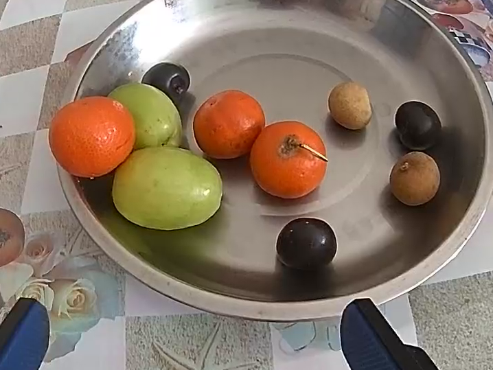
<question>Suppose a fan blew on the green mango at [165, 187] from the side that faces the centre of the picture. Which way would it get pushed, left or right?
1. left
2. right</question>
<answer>1.</answer>
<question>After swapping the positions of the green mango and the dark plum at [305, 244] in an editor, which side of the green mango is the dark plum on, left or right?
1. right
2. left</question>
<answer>2.</answer>
